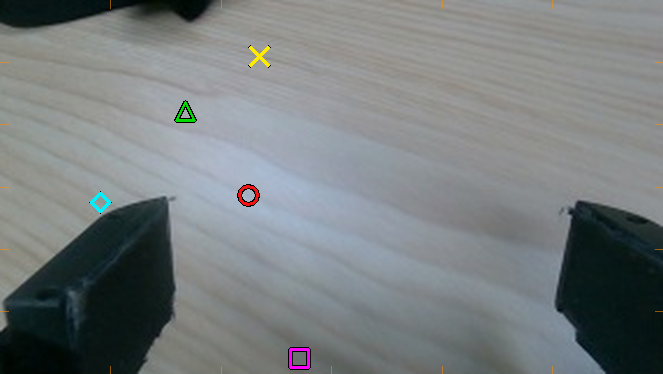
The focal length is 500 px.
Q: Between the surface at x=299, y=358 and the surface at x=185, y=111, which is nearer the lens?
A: the surface at x=299, y=358
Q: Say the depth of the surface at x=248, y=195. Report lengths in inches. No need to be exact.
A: around 6 inches
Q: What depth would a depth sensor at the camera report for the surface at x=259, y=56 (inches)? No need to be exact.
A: around 7 inches
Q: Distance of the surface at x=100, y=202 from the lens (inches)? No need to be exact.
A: around 6 inches
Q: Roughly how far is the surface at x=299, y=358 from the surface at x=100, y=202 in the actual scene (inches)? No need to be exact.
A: around 3 inches
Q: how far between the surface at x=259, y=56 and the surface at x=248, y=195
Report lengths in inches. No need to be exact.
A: around 2 inches
